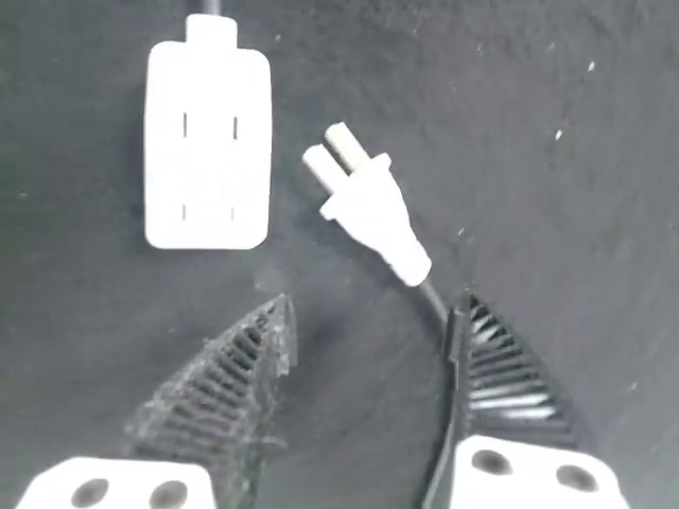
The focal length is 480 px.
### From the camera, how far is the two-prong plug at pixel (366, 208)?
That's 14 cm.

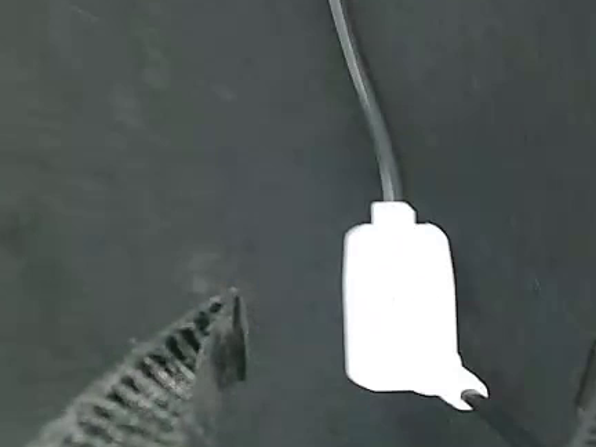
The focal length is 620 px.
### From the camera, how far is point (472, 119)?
That's 22 cm.

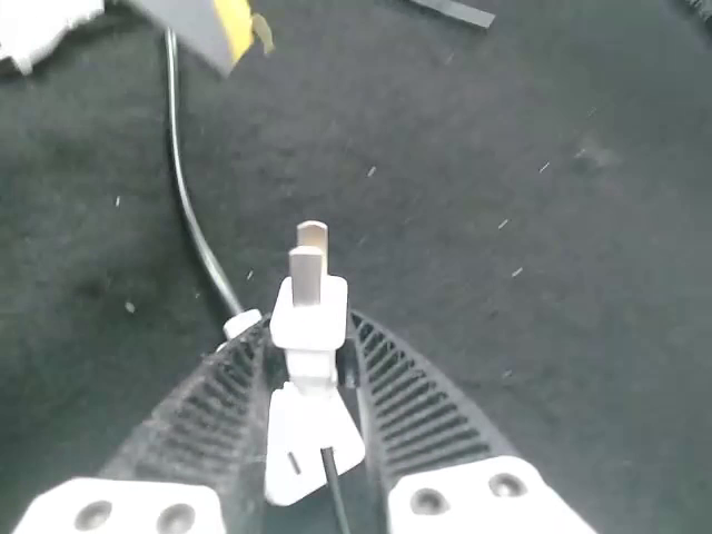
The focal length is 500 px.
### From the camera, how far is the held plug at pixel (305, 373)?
That's 12 cm.

